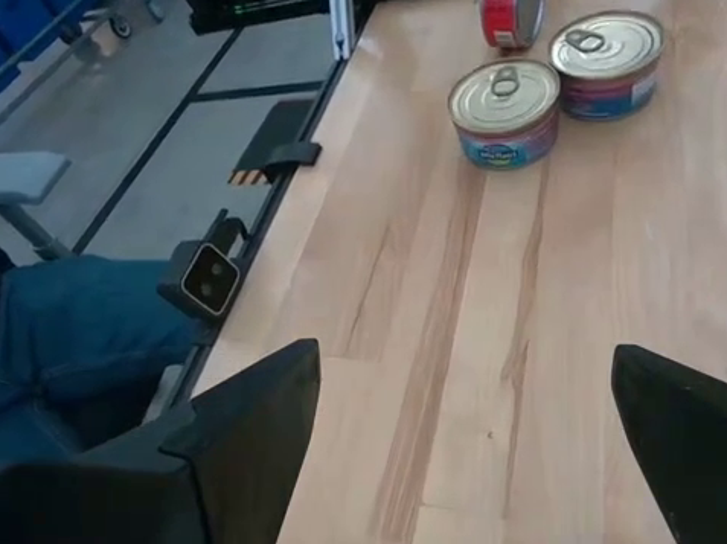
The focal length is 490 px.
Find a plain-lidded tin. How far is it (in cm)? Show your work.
Location: (608, 46)
Opposite edges: (552, 65), (656, 65)
Apparent size = 656 - 552 = 104 px
Actual size ≈ 7.4 cm
Depth = focal length * actual size / apparent size = 490 * 7.4 / 104 = 34.9 cm
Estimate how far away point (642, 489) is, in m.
0.24
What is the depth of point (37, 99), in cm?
287.4
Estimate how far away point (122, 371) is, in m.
0.69
